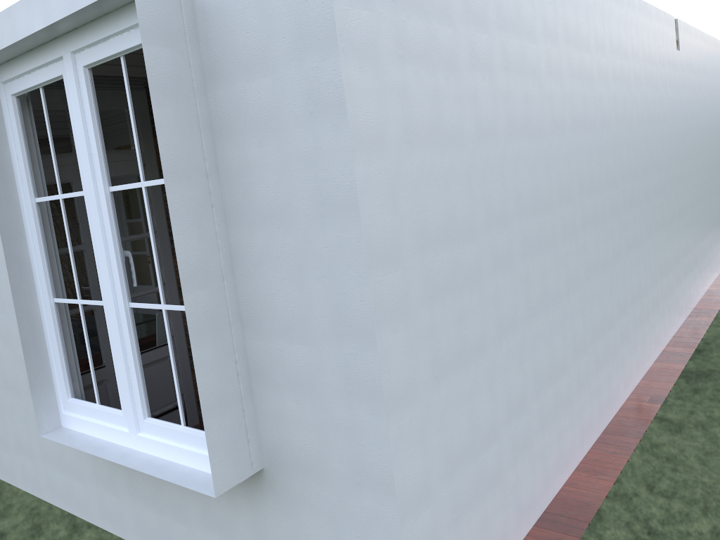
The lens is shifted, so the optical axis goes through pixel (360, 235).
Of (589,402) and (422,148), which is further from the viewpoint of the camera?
(589,402)

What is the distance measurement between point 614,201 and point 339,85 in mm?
3021

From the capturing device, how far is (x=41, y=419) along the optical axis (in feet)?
11.2

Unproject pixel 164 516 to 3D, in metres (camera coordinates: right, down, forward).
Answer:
(-1.02, 1.46, 3.24)

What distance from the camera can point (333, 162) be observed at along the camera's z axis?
2.16 metres

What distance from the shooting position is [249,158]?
2.41 metres

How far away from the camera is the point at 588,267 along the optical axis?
13.0 feet

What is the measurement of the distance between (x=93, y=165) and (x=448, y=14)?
174 centimetres

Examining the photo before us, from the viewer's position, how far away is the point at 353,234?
2160mm

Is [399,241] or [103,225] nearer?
[399,241]

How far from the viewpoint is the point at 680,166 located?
627 cm

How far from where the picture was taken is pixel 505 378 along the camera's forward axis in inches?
117

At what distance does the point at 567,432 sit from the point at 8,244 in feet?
10.7

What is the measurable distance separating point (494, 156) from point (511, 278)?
61cm

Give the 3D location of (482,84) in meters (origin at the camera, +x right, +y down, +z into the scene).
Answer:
(0.57, -0.70, 2.88)

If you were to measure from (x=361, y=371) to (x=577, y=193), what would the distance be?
2.22 m

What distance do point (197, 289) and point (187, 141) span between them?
0.58 metres

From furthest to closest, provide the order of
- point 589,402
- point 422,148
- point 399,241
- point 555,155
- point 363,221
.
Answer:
point 589,402, point 555,155, point 422,148, point 399,241, point 363,221

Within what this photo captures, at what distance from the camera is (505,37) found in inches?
122

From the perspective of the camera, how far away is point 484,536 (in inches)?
108

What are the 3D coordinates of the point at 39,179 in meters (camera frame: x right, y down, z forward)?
(-1.77, -0.31, 3.45)

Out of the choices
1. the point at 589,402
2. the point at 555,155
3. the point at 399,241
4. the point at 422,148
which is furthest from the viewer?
the point at 589,402

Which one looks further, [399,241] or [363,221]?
[399,241]
